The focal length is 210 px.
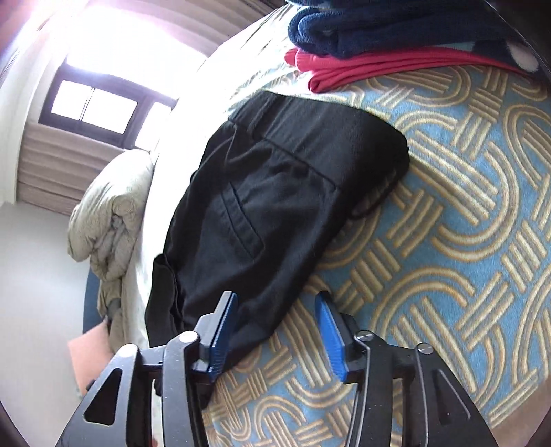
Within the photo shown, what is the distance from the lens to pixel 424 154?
0.09 meters

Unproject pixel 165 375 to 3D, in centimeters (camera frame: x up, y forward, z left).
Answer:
(-4.4, 5.1, 3.6)

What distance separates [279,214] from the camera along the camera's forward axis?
0.419 feet

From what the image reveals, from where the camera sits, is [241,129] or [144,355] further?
[241,129]

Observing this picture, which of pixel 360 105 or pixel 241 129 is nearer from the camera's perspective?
pixel 360 105

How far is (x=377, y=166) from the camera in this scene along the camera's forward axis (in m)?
0.09

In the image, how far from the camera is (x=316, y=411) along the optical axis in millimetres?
99

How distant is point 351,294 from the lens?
0.11 metres

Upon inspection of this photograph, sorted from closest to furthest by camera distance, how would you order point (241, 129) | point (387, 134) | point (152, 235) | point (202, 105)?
point (387, 134) → point (241, 129) → point (202, 105) → point (152, 235)

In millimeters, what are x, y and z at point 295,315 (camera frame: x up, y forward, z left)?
(-49, 131, -12)

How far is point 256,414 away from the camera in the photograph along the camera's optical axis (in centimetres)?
13.1

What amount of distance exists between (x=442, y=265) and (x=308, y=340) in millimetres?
87

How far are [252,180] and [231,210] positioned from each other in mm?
30

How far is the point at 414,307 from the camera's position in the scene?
8.0cm

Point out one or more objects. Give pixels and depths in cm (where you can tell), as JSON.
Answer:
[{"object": "folded red garment", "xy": [378, 65]}, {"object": "pants", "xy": [275, 192], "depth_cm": 13.6}]

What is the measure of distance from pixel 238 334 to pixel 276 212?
0.09 meters

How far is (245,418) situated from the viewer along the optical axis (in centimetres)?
13.8

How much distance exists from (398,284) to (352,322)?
3.0 centimetres
